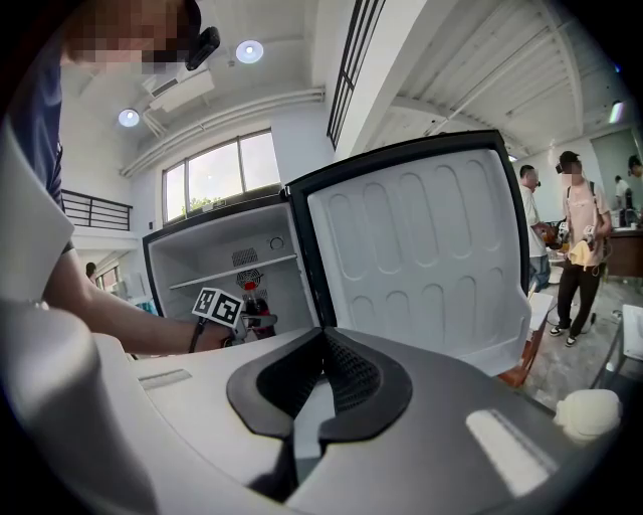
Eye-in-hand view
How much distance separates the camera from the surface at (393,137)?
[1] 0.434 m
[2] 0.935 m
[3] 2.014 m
3
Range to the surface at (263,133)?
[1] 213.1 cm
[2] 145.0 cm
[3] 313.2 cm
3
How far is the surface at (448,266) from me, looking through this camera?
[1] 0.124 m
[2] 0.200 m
2
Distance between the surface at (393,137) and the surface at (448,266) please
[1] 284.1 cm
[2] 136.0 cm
1
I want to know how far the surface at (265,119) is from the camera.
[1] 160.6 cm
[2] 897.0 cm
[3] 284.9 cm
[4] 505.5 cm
3
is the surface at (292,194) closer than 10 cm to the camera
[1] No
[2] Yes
1
